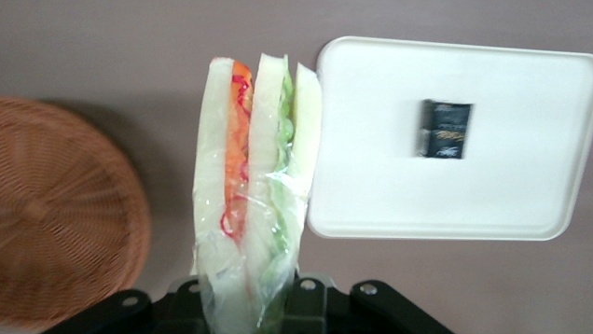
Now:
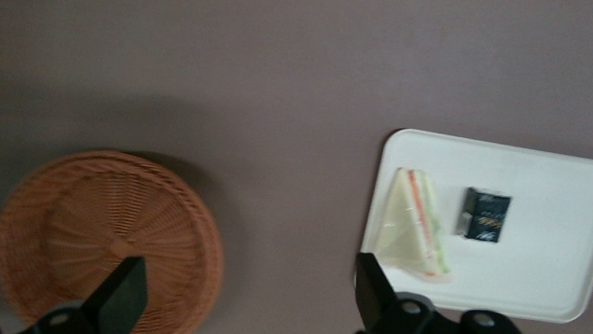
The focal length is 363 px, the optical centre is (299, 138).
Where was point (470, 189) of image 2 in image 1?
[426, 101]
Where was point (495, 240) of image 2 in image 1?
[458, 156]
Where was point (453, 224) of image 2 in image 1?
[412, 144]
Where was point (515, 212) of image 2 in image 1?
[480, 121]
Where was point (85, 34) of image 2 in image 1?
out of view
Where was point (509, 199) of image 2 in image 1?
[470, 106]
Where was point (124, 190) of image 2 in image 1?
[29, 143]
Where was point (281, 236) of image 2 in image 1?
hidden
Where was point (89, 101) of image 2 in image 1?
out of view
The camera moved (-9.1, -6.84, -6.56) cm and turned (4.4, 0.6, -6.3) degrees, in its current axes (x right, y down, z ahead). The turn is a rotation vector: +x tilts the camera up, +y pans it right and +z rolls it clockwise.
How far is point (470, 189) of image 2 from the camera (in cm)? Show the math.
Same point in image 1: (426, 101)
Lens distortion: small
Without the rotation = (426, 101) rotated by (-4.4, -0.6, 6.3) degrees = (423, 143)
Shift in x = 423 - 470 = -47 px
Pixels from centre = 423 - 299 = 124 px
Depth = (focal length * move right - pixels from centre * move ahead) / shift = (363 * (-9.1) - 124 * (-6.56)) / (-47) = (-3303.3 - (-813.44)) / (-47) = -2489.86 / (-47) = 53.0 cm
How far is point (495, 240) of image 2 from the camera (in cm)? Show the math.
Same point in image 1: (458, 156)
Lens distortion: small
Without the rotation = (458, 156) rotated by (-4.4, -0.6, 6.3) degrees = (450, 201)
Shift in x = 450 - 495 = -45 px
Pixels from centre = 450 - 299 = 151 px
Depth = (focal length * move right - pixels from centre * move ahead) / shift = (363 * (-9.1) - 151 * (-6.56)) / (-45) = (-3303.3 - (-990.56)) / (-45) = -2312.74 / (-45) = 51.4 cm
